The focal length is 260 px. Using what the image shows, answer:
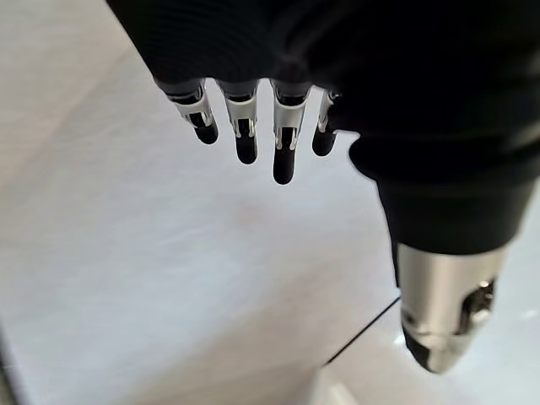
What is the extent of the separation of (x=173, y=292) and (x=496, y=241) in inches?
26.79

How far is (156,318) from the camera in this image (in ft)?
2.088

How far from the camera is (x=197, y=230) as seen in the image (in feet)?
2.214

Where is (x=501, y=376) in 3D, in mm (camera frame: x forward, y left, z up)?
(487, -419, -297)

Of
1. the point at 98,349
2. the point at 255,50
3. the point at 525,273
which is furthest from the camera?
the point at 98,349

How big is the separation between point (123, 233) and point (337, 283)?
1.870 ft

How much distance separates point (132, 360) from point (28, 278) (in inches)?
16.09

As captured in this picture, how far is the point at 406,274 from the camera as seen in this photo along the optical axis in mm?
78

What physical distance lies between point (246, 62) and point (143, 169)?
780 mm

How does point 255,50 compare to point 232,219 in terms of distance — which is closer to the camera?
point 255,50

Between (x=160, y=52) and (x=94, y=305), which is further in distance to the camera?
(x=94, y=305)

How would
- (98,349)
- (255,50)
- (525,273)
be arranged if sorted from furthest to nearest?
(98,349)
(525,273)
(255,50)

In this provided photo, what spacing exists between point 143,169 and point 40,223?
0.348 meters

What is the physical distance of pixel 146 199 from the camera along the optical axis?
724 mm

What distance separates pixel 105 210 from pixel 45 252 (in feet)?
0.694

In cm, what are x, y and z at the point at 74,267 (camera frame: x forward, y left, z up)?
(71.3, 54.2, -13.7)

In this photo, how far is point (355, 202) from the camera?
24.30 inches

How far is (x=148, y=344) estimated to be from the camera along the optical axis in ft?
2.043

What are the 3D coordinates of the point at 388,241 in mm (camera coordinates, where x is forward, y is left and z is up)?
(586, -249, -54)

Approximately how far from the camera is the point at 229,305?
0.613m

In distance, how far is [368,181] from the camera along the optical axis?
24.50 inches

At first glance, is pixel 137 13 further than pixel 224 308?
No

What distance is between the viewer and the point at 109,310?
0.663 meters
